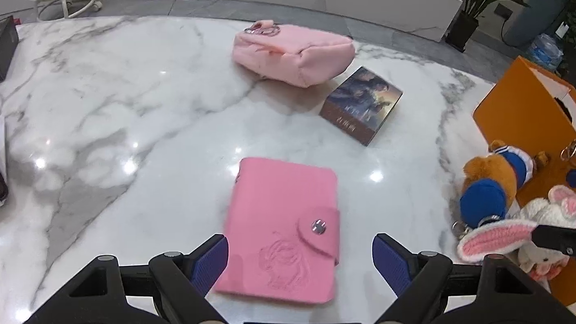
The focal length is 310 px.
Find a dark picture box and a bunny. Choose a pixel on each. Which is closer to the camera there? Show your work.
Dark picture box: pixel (362, 105), depth: about 29.0 cm
Bunny: pixel (517, 230), depth: about 19.6 cm
Comparison: 19.6 < 29.0
Closer to the camera: bunny
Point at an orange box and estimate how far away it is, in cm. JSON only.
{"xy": [546, 123], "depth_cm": 26.9}
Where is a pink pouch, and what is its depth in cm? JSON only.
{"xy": [292, 54], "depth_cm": 24.4}
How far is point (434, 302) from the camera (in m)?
0.072
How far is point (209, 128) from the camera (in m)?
0.258
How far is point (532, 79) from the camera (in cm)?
28.3
